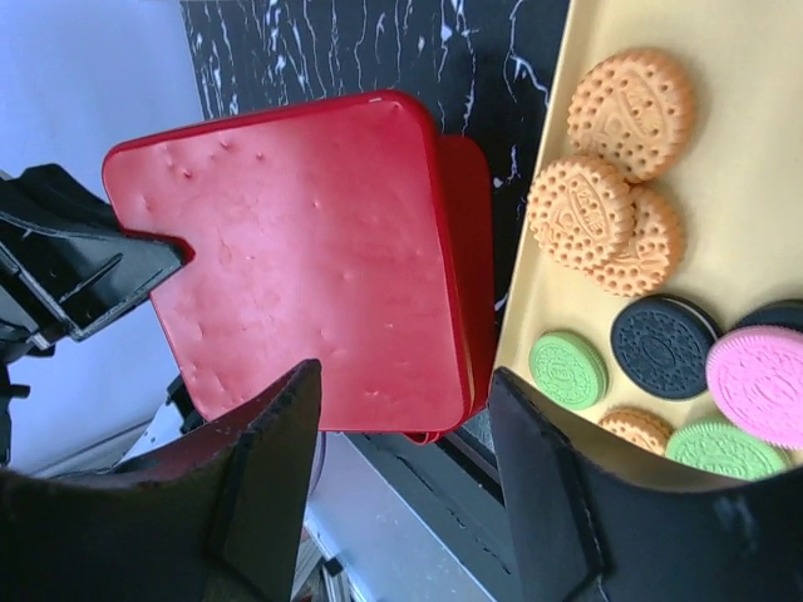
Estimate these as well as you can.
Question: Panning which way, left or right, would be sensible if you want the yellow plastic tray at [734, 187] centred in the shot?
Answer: right

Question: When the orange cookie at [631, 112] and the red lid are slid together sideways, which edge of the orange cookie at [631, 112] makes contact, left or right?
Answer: left

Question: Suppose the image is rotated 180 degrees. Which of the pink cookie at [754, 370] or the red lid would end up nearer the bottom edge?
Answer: the red lid

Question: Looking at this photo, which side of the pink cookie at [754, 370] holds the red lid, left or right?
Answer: left

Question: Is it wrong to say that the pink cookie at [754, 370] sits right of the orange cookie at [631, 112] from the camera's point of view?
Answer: no

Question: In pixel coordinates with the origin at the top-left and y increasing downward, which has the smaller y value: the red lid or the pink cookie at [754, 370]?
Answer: the red lid

